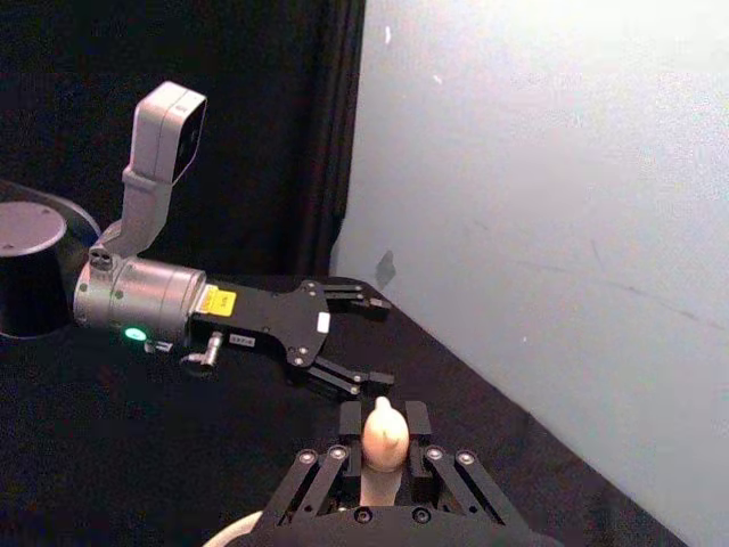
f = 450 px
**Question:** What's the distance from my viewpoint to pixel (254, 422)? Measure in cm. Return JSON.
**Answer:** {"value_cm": 42.1}

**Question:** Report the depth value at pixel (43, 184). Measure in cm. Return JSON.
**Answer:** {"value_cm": 78.2}

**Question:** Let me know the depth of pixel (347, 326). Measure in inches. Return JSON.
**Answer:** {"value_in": 26.5}

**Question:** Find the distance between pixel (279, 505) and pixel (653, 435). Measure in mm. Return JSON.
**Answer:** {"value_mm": 406}

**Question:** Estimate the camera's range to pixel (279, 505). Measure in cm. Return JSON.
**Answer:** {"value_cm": 11.2}

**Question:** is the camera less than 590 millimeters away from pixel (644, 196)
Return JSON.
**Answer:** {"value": true}

